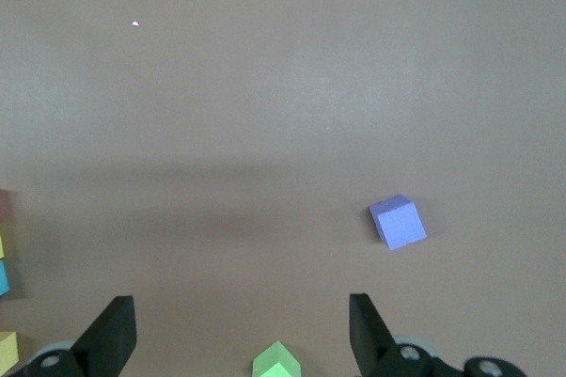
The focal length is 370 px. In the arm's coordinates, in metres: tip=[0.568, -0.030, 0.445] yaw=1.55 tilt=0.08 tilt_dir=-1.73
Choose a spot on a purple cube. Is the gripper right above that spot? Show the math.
Purple cube: pixel (397, 222)
Spot straight below the gripper: (278, 172)
Error right in the image ~ 0.179 m
Error up in the image ~ -0.068 m
Image right, in the arm's axes = (cos(yaw), sin(yaw)) = (cos(1.55), sin(1.55)) = (0.021, 1.000)
Image up, in the arm's axes = (-sin(yaw), cos(yaw)) = (-1.000, 0.021)
Move = error right * image right + error up * image up = 0.179 * (0.021, 1.000) + (-0.068) * (-1.000, 0.021) = (0.072, 0.178) m
Goal = tip + move = (0.568, -0.030) + (0.072, 0.178) = (0.640, 0.148) m
Distance to move = sqrt(0.072**2 + 0.178**2) = 0.192 m
Lined up (within 0.02 m)? 0.192 >= 0.02, so no
